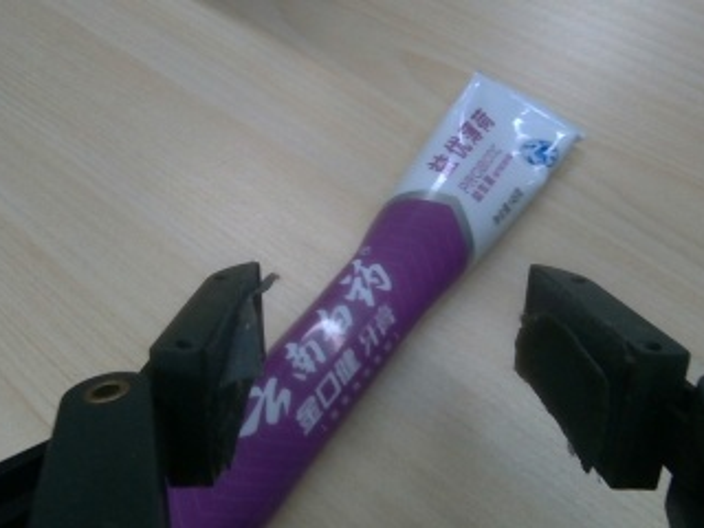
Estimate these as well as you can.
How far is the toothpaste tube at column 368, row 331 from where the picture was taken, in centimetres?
12.1 cm.
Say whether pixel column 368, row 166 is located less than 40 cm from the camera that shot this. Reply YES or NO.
YES.
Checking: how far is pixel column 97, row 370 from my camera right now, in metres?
0.148 m.
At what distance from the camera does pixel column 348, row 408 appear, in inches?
4.7 in.
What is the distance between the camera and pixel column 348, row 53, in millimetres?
196 mm.
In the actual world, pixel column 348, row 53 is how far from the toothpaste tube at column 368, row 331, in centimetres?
12.8 cm.
